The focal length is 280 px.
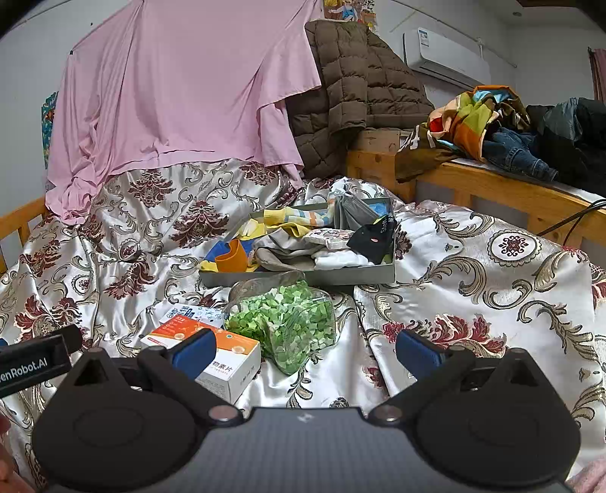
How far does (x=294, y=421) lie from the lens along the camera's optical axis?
53 mm

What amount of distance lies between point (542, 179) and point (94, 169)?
4.668ft

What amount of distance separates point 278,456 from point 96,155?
1327 mm

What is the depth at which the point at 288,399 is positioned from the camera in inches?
10.92

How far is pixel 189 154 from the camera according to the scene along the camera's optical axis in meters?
0.90

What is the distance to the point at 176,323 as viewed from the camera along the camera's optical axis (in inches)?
13.24

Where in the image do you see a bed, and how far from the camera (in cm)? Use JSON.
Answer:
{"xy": [492, 273], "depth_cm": 34.8}

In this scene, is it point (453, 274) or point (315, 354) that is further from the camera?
point (453, 274)

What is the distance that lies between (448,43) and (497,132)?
146.8 centimetres

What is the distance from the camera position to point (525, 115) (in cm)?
50.1

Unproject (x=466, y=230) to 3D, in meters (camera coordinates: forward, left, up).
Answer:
(0.401, -0.258, 0.054)

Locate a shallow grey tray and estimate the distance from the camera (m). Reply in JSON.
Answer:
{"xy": [341, 273], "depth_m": 0.428}

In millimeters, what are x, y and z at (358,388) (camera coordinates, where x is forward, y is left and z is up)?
(287, -58, -138)

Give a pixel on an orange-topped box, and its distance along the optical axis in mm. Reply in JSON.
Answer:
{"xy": [227, 360], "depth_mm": 287}

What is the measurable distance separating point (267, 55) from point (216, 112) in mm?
347

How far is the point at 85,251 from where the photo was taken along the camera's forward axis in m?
0.51

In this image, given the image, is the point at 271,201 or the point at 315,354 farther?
the point at 271,201

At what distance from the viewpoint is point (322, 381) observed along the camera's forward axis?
0.29 metres

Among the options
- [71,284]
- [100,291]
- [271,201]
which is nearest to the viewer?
[71,284]

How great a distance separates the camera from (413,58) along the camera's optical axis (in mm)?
1308
